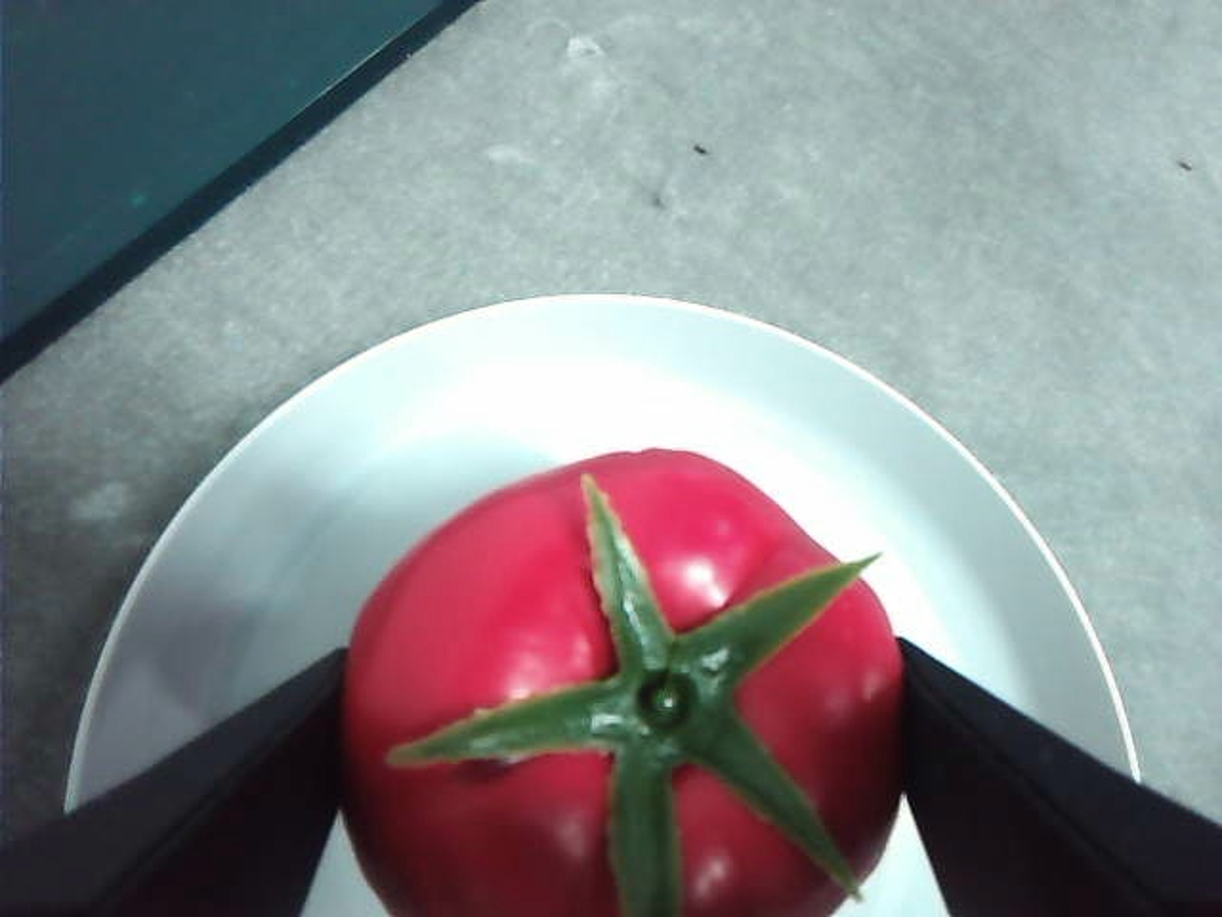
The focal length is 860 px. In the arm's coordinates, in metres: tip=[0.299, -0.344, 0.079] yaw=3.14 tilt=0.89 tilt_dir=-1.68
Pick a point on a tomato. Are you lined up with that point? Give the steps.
Tomato: pixel (621, 709)
Where the gripper would land if it went straight down: (632, 667)
Offset right in the picture ≈ -0.005 m
Offset up in the picture ≈ -0.011 m
Picture right, in the arm's axes = (cos(yaw), sin(yaw)) = (cos(3.14), sin(3.14)) = (-1.000, 0.002)
Picture up, in the arm's axes = (-sin(yaw), cos(yaw)) = (-0.002, -1.000)
Move = offset right × picture right + offset up × picture up = -0.005 × (-1.000, 0.002) + (-0.011) × (-0.002, -1.000) = (0.005, 0.011) m
Target = tip + move = (0.299, -0.344) + (0.005, 0.011) = (0.304, -0.333) m
Length of the move = √(0.005² + 0.011²) = 0.012 m
Lined up (within 0.02 m)? 0.012 < 0.02, so yes
